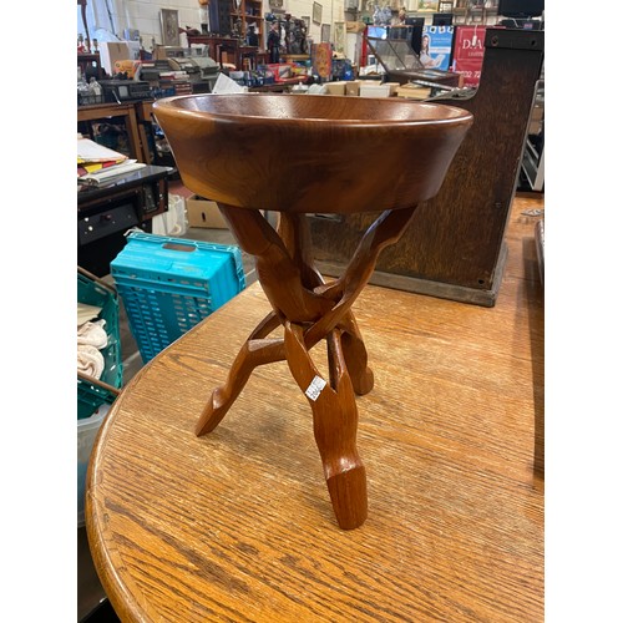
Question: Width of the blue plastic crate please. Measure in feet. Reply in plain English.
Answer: The real-world width of the blue plastic crate is close to 1.1 feet.

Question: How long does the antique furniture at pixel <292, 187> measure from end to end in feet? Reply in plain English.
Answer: Taking its longest dimension, the antique furniture at pixel <292, 187> measures about 1.8 feet.

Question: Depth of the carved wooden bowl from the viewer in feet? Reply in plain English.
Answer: The camera sees the carved wooden bowl at a depth of 2.6 feet.

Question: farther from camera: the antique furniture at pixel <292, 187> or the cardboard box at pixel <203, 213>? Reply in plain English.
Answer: Between the cardboard box at pixel <203, 213> and the antique furniture at pixel <292, 187>, the one that lies farther from the camera is the cardboard box.

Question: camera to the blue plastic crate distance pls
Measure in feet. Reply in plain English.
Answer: In this image, the depth of the blue plastic crate is roughly 5.8 feet.

